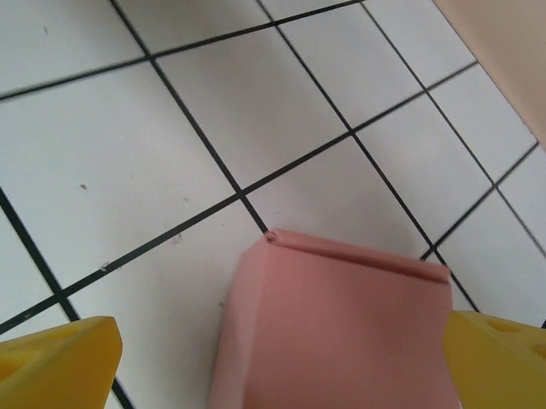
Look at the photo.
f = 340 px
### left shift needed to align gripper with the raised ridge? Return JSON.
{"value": false}

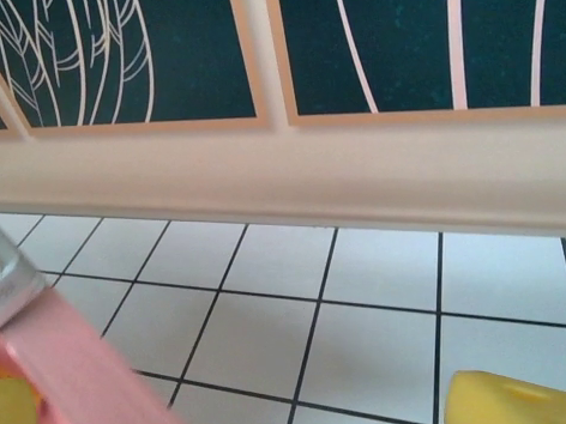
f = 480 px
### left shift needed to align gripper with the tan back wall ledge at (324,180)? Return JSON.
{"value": false}

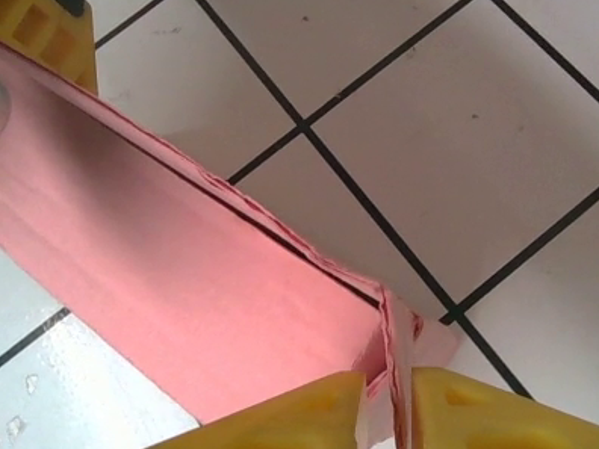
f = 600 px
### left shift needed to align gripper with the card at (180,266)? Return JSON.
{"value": true}

